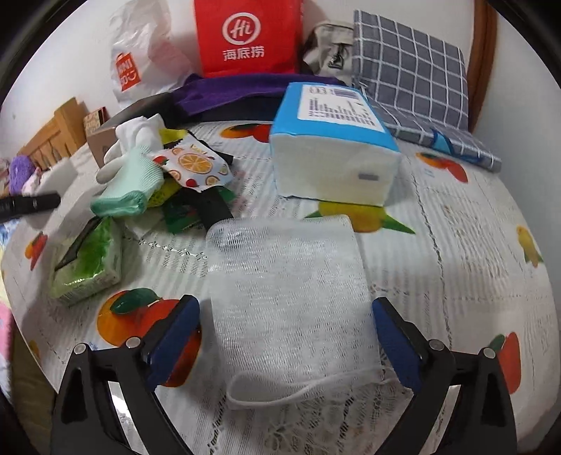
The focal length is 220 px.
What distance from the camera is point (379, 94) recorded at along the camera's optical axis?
0.302m

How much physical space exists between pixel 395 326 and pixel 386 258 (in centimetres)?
6.2

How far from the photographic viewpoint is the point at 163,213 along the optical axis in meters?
0.148

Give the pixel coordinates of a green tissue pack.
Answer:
[87, 259]

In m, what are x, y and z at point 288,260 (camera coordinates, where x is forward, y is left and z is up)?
(0.132, -0.002, -0.014)

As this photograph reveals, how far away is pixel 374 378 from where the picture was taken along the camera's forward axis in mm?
87

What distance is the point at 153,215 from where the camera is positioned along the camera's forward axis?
0.486 ft

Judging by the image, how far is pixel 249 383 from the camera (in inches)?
3.46

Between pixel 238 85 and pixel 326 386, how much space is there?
0.519m

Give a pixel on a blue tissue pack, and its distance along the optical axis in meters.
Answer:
[333,147], 0.127 meters

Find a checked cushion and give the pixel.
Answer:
[410, 70]

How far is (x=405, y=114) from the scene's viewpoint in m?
0.284

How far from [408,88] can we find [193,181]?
0.412 m

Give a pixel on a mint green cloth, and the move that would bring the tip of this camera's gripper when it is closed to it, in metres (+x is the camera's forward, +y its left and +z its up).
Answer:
[129, 185], offset (-0.020, 0.101, 0.070)

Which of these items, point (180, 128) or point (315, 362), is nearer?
point (315, 362)

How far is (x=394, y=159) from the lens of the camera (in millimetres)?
125

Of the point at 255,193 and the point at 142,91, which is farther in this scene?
the point at 142,91

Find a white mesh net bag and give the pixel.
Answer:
(290, 300)

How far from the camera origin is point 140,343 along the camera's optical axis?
2.40 inches

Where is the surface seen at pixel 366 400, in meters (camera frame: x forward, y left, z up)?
(0.080, -0.041, -0.082)

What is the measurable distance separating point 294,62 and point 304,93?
0.301m

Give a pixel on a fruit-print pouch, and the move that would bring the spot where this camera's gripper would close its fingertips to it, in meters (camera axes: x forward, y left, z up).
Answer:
(193, 164), offset (0.012, 0.068, 0.090)

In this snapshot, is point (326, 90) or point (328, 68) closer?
point (326, 90)
